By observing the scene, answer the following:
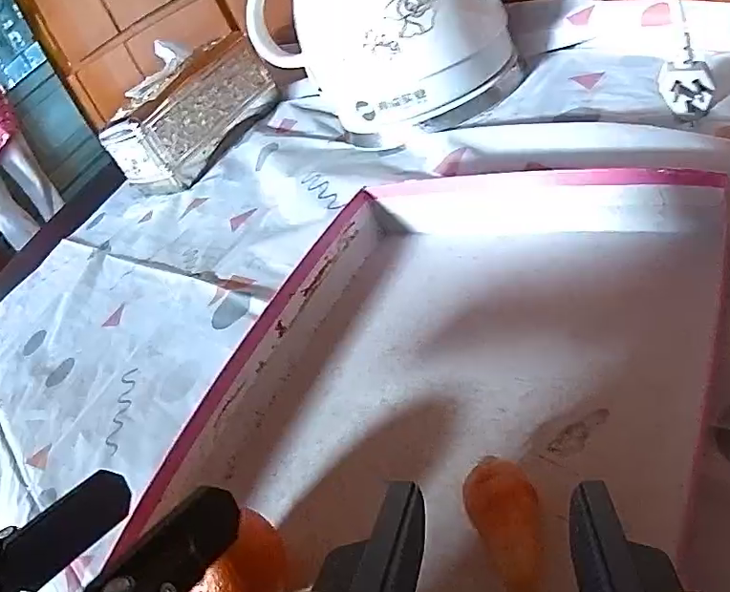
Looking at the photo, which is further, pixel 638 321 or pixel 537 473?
pixel 638 321

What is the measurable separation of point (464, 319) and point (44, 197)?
97.95 inches

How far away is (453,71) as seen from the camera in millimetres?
379

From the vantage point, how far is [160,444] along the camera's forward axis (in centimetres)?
28.8

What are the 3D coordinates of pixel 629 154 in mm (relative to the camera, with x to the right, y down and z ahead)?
(128, -73, 264)

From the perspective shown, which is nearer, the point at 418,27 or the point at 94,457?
the point at 94,457

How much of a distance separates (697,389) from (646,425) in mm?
22

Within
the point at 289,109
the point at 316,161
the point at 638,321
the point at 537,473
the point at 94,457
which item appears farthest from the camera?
the point at 289,109

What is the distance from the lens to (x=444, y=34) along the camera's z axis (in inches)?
14.24

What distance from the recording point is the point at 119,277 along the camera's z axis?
0.488m

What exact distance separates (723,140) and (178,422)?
310 mm

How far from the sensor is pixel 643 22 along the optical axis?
356 mm

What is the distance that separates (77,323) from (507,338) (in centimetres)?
39.1

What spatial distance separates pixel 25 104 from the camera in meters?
3.033

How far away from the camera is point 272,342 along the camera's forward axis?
267 millimetres

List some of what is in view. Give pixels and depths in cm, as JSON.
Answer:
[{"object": "pink-rimmed white tray", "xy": [547, 179], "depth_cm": 25.1}, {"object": "small carrot", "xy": [509, 529], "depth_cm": 15.5}, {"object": "white electric kettle", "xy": [404, 27], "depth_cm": 35.7}]

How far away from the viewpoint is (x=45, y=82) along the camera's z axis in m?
3.072

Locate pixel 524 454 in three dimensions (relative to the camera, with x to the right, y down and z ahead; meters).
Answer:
(0.052, 0.053, 0.185)
